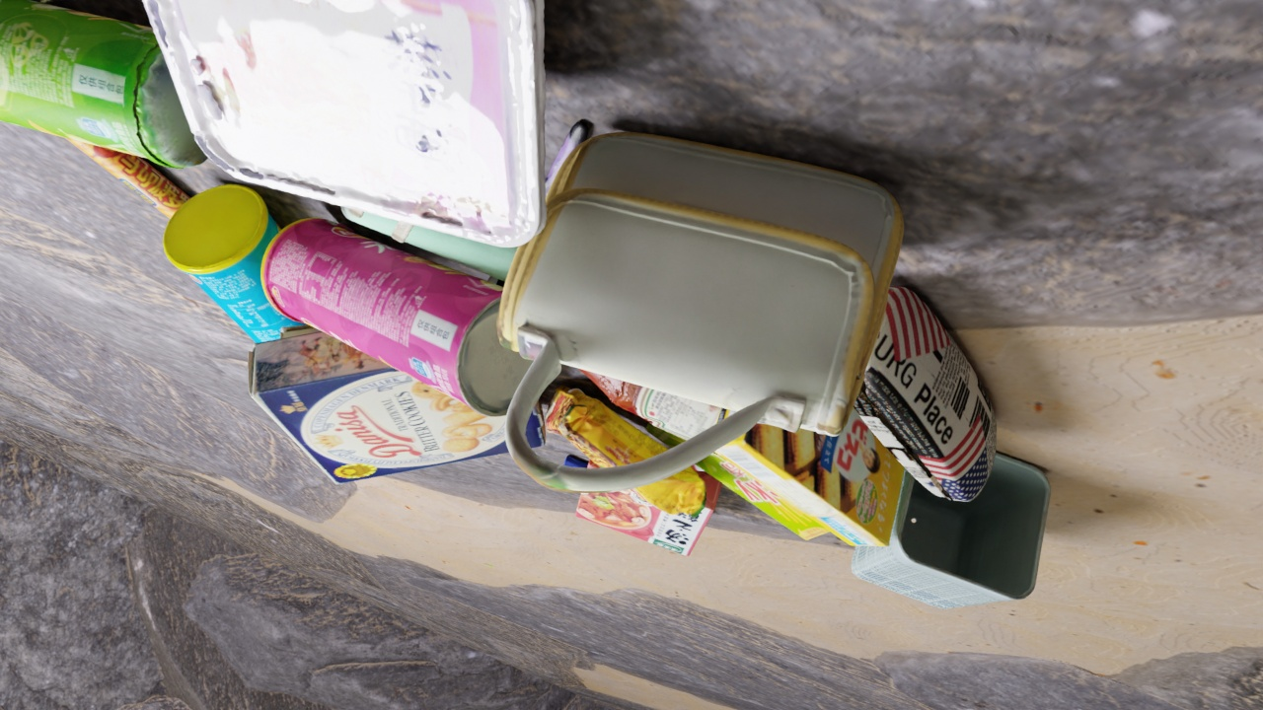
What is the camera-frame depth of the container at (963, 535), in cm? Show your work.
Edge pixels: (852, 554), (1040, 554)
Real span across the view ≈ 12.9 cm
Span in the image = 1040 − 852 = 188 px
Focal length ≈ 910 px
Distance from the camera = focal length × real span ÷ span in the image = 910 × 12.9 ÷ 188 = 62.4 cm
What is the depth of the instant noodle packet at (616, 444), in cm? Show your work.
Edge pixels: (552, 399), (705, 505)
Real span across the view ≈ 14.3 cm
Span in the image = √((705 − 552)² + (505 − 399)²) = 186 px
Distance from the camera = focal length × real span ÷ span in the image = 910 × 14.3 ÷ 186 = 70.0 cm
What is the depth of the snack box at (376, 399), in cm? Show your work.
Edge pixels: (253, 347), (487, 456)
Real span across the view ≈ 19.5 cm
Span in the image = √((487 − 253)² + (456 − 347)²) = 258 px
Distance from the camera = focal length × real span ÷ span in the image = 910 × 19.5 ÷ 258 = 68.8 cm
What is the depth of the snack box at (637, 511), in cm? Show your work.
Edge pixels: (579, 495), (698, 538)
Real span across the view ≈ 11.3 cm
Span in the image = √((698 − 579)² + (538 − 495)²) = 127 px
Distance from the camera = focal length × real span ÷ span in the image = 910 × 11.3 ÷ 127 = 81.0 cm
